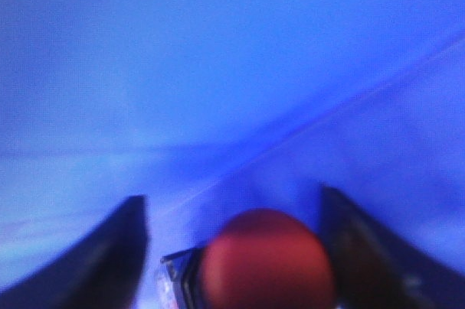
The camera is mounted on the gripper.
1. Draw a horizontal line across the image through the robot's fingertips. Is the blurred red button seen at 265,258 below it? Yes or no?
Yes
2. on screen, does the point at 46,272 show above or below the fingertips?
Below
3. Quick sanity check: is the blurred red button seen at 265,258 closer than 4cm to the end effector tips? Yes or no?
Yes
